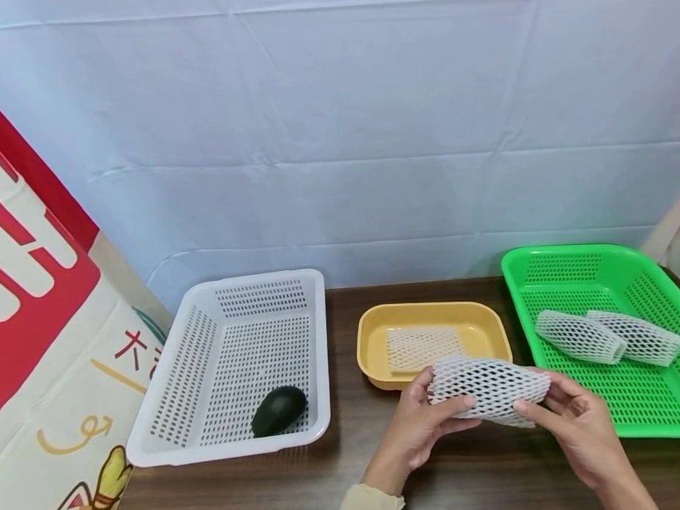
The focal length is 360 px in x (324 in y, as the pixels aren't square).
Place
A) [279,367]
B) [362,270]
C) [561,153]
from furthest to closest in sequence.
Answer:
[362,270] → [279,367] → [561,153]

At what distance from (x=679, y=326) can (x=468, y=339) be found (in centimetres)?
32.7

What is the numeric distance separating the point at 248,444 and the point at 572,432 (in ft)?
1.304

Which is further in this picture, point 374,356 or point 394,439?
point 374,356

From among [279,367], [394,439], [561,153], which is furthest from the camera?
[279,367]

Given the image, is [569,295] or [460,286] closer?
[569,295]

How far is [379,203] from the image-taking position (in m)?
0.619

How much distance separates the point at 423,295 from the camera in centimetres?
78.9

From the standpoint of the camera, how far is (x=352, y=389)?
622 millimetres

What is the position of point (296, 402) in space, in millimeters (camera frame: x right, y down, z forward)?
(-68, 259, 574)

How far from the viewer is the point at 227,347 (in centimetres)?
73.0

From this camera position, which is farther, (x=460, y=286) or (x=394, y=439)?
(x=460, y=286)

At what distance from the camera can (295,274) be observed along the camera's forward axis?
72.4cm

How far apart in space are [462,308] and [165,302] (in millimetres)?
580

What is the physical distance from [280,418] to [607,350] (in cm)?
51.0

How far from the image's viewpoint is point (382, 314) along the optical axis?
2.151ft

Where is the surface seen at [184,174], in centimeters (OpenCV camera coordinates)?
(-24.9, -14.4, 59.2)

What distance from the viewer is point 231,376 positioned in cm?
67.8

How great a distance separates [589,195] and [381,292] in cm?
46.5

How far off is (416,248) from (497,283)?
8.24 inches

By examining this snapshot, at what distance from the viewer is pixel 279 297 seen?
2.454ft

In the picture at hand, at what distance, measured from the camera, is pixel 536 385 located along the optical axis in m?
0.382

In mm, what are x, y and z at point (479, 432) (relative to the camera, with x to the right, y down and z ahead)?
(214, 302, 536)
